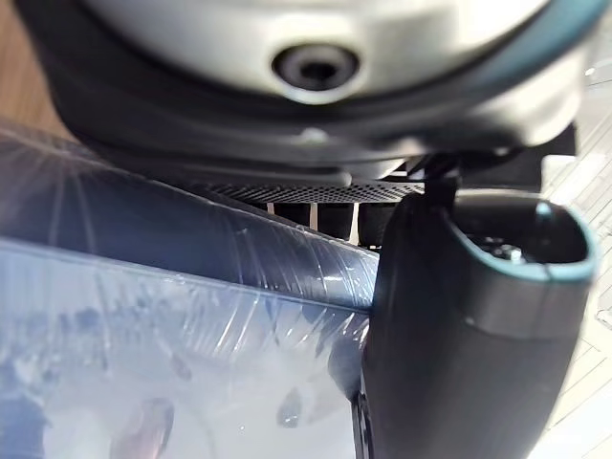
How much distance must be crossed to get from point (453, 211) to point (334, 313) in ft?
0.149

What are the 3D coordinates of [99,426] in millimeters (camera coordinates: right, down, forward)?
(-52, 43, 67)

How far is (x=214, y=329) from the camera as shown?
0.220 feet

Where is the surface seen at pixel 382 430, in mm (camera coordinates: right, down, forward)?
(16, 47, 72)

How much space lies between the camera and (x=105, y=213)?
0.192 ft

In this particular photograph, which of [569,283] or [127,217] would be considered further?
[127,217]

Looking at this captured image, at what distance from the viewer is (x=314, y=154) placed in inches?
1.93

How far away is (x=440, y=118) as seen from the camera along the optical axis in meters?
0.043

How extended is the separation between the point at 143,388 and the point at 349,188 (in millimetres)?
86

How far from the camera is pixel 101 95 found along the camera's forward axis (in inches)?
1.73

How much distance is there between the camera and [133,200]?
2.59 inches

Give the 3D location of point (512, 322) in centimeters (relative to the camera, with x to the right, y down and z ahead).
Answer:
(2.9, 1.1, 4.3)

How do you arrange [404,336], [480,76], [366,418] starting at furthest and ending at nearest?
[366,418], [404,336], [480,76]

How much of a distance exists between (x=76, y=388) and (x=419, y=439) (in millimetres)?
74

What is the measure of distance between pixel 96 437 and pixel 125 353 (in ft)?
0.091

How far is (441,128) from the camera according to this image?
1.73 inches

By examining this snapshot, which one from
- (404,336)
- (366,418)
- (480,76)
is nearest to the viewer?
(480,76)

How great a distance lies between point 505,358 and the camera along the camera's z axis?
0.150 feet

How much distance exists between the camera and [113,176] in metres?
0.067

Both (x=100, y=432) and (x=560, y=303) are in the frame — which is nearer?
(x=560, y=303)

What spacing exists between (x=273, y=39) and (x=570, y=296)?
2.15 inches

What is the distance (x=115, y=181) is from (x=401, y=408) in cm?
8.3

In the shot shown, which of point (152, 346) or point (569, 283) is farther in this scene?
point (152, 346)
